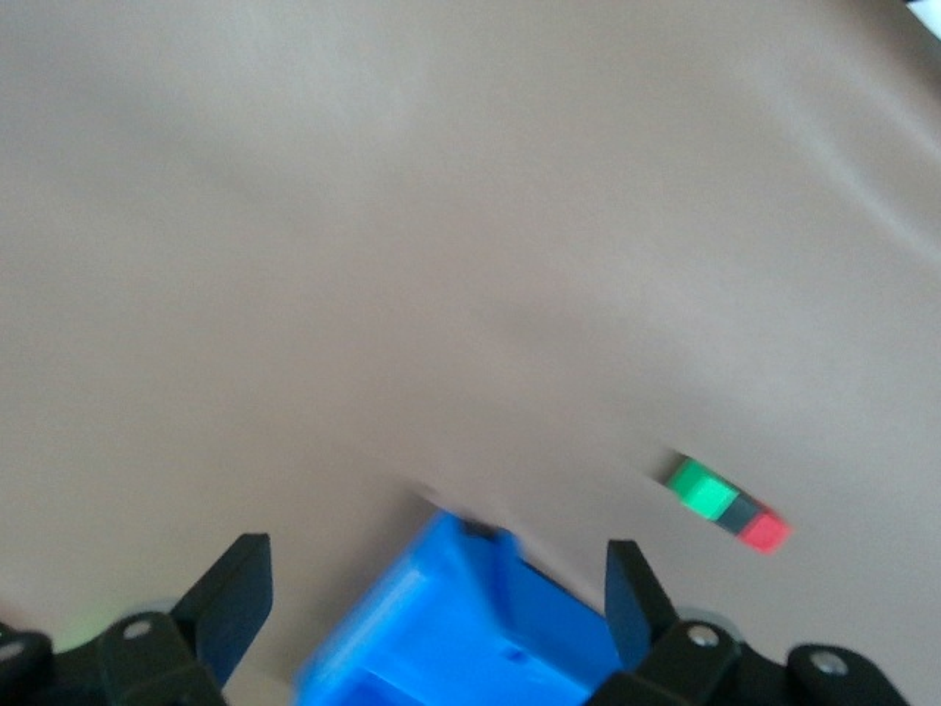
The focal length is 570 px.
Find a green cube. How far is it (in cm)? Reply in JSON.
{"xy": [700, 489], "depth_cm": 49.2}
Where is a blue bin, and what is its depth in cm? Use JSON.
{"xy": [462, 624], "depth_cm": 58.8}
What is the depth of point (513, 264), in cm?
48.6
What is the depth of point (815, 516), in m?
0.523
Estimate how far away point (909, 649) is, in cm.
55.7
